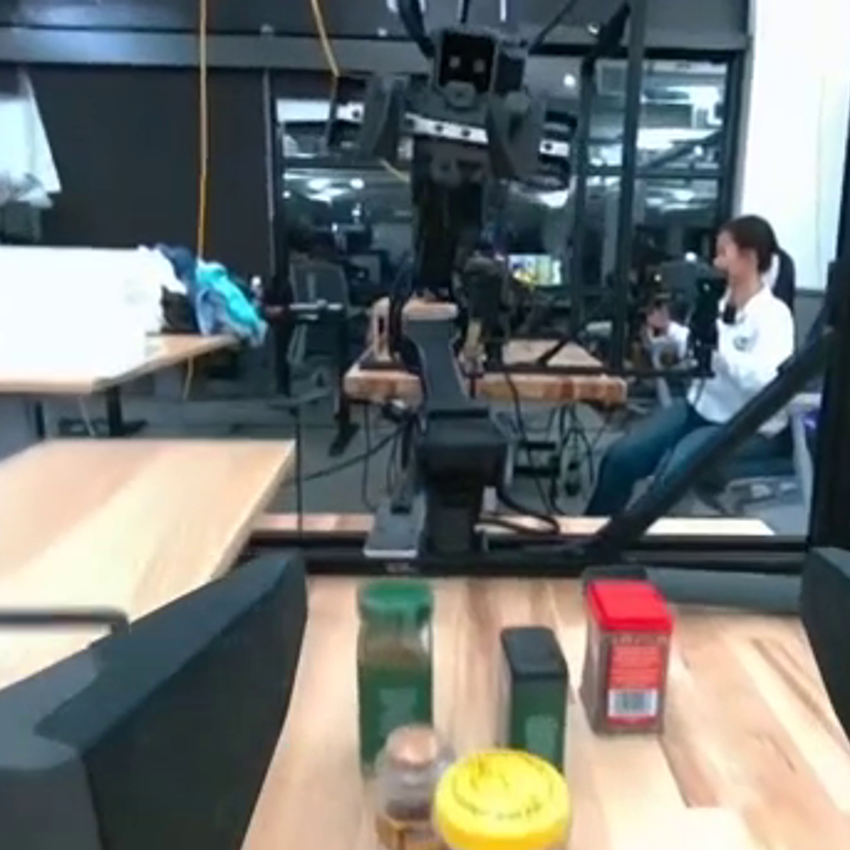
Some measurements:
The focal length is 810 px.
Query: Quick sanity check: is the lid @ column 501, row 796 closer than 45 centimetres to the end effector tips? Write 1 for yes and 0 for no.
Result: 1
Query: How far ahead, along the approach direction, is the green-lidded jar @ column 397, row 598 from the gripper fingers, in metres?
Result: 0.303
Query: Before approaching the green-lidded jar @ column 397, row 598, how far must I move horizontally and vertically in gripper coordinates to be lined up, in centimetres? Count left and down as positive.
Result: (+6.6, +17.7)
